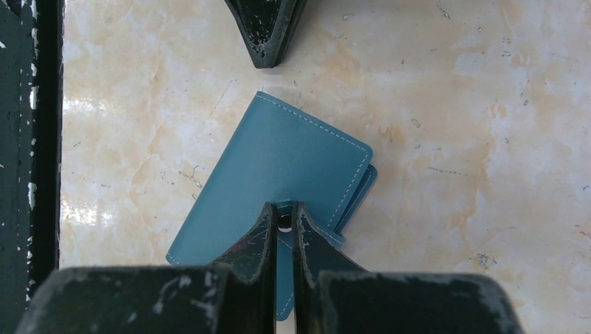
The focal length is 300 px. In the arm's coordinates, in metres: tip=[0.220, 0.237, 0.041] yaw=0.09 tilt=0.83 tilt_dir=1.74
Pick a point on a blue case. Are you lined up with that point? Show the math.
Blue case: pixel (292, 160)
Going straight down, the gripper lands at: (293, 201)
Gap right in the picture ≈ 0.002 m
Gap up in the picture ≈ 0.025 m
Picture right, in the arm's axes = (cos(yaw), sin(yaw)) = (cos(0.09), sin(0.09)) = (0.996, 0.090)
Picture up, in the arm's axes = (-sin(yaw), cos(yaw)) = (-0.090, 0.996)
Move = gap right × picture right + gap up × picture up = 0.002 × (0.996, 0.090) + 0.025 × (-0.090, 0.996) = (0.000, 0.025) m
New position = tip + move = (0.220, 0.237) + (0.000, 0.025) = (0.220, 0.262) m
Distance to move = √(0.000² + 0.025²) = 0.025 m
Lined up (within 0.02 m)? 0.025 ≥ 0.02, so no
